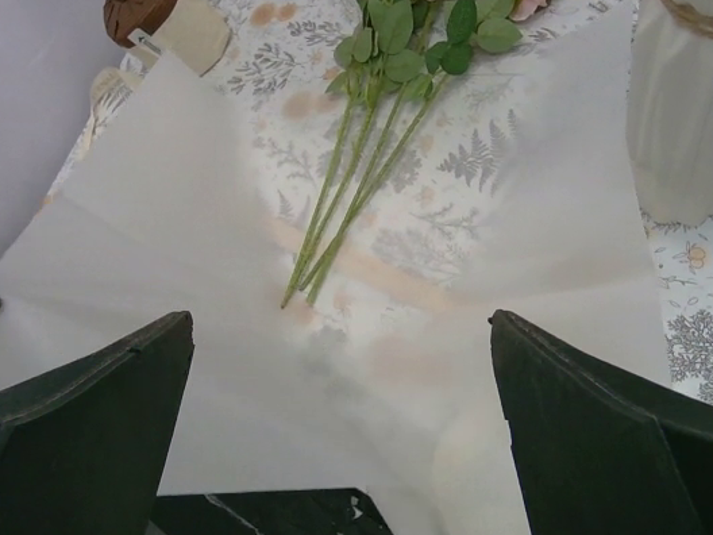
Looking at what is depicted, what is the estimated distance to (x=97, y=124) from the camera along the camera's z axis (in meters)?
0.783

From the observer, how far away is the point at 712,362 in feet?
1.241

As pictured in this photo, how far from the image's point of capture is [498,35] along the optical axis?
0.506m

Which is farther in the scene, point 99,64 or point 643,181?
point 99,64

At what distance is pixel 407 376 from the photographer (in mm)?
466

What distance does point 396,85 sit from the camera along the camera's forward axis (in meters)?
0.554

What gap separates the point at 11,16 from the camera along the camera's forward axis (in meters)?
0.712

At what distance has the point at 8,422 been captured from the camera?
0.071 meters

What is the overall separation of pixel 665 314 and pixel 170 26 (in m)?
0.618

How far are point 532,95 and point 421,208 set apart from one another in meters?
0.150

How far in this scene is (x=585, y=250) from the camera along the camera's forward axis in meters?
0.437

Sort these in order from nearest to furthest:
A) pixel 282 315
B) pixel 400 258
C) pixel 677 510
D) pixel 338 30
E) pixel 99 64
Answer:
pixel 677 510 → pixel 400 258 → pixel 282 315 → pixel 338 30 → pixel 99 64

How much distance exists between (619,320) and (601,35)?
0.271 m

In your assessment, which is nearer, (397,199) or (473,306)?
(473,306)

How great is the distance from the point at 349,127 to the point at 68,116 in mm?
515

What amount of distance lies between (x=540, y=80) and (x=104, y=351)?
0.496 meters

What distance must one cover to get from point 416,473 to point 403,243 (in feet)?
0.666

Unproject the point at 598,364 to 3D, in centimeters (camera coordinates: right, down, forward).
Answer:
(4.7, 1.9, 10.3)

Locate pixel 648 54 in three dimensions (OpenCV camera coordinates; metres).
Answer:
(0.154, -0.112, 0.277)

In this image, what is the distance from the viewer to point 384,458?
451mm

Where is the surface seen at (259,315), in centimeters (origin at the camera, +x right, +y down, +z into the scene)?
(-10.0, 4.9, 54.8)

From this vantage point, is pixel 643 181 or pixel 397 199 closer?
pixel 643 181

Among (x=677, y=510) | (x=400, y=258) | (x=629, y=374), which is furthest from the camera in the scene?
(x=400, y=258)
